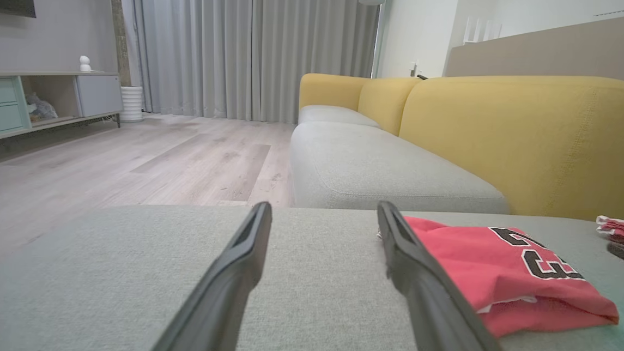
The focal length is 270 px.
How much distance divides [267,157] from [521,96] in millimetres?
1578

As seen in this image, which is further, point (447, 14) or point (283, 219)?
point (447, 14)

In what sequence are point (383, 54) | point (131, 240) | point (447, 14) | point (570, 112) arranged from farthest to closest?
point (383, 54) > point (447, 14) > point (570, 112) > point (131, 240)

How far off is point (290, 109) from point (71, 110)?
2191 mm

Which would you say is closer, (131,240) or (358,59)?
(131,240)

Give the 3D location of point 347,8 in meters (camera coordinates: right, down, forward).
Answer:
(0.425, -1.995, 3.227)

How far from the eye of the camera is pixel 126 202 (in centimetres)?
118.4

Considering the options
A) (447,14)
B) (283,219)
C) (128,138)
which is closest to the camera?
(283,219)

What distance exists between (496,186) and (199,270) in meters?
0.881

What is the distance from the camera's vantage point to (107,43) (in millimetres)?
2681

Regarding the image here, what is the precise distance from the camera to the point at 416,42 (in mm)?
2184

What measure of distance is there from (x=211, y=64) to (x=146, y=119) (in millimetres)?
1008

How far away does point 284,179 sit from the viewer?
1.606 metres

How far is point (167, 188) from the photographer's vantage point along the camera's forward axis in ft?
4.435

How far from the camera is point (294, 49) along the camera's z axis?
3.334 metres

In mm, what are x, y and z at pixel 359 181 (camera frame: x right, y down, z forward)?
(121, 15, 674)

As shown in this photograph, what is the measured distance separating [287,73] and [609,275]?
3.483 m

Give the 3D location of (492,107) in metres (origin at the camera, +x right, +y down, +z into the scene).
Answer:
(0.608, -0.229, 0.869)

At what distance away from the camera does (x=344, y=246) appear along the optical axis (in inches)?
13.11

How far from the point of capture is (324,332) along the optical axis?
0.212 m

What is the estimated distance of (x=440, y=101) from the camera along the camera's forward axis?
3.971 ft

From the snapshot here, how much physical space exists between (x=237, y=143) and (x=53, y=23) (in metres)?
1.676

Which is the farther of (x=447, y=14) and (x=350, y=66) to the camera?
(x=350, y=66)
